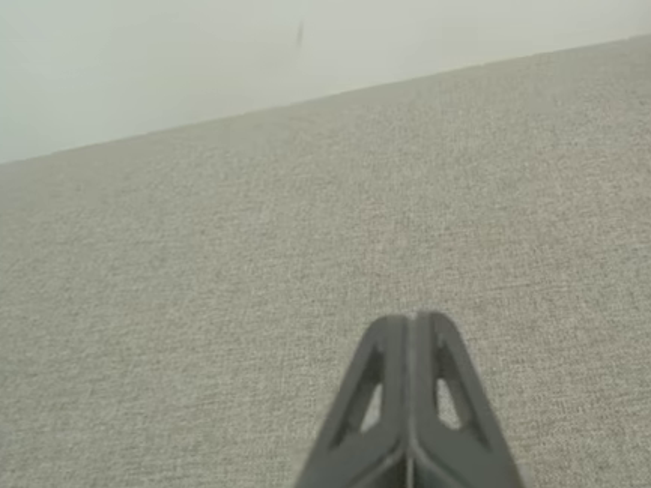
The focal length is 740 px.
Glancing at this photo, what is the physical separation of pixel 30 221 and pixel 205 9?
1.014 ft

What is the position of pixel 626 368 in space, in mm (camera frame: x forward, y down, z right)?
(200, 35, 86)

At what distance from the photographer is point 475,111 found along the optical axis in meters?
0.38

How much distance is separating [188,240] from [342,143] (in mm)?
100

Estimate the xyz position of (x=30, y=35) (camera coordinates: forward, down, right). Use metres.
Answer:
(0.666, -0.170, -0.238)

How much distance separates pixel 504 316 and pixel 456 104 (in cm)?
19.0

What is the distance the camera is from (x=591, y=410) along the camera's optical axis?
192mm

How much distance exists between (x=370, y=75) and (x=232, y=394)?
1.473ft

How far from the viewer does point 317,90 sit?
651 mm

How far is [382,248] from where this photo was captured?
28.1 cm

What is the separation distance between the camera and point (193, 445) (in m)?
0.22

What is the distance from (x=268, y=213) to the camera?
0.33 m

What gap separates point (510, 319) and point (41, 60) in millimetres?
563

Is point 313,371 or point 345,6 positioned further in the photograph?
point 345,6

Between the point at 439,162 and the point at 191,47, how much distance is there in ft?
1.24

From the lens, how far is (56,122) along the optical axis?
0.70m

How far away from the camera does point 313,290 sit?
0.888 ft

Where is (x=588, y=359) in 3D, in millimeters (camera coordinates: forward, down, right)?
(206, 33, 77)

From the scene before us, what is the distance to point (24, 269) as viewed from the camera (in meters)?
0.34
